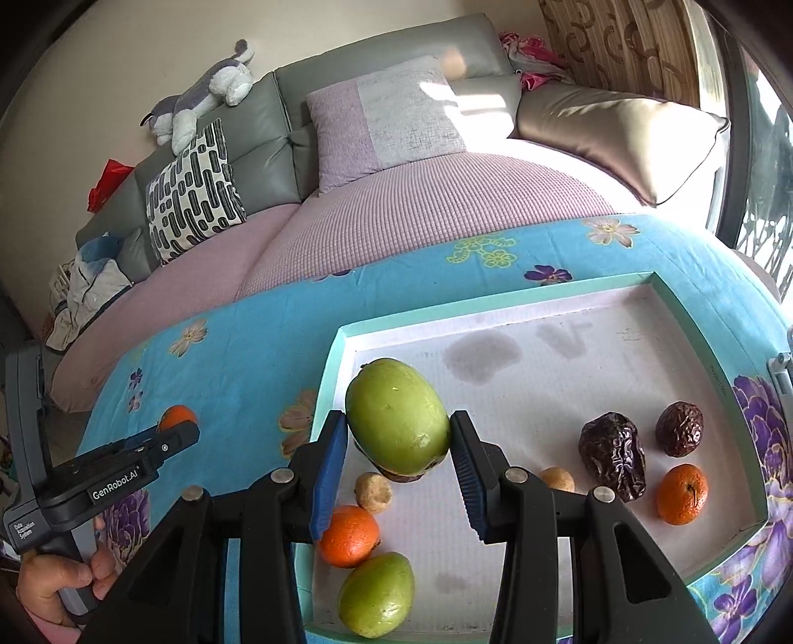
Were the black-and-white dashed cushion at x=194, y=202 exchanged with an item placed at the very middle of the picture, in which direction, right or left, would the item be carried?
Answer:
left
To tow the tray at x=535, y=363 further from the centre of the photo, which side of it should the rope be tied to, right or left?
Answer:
right
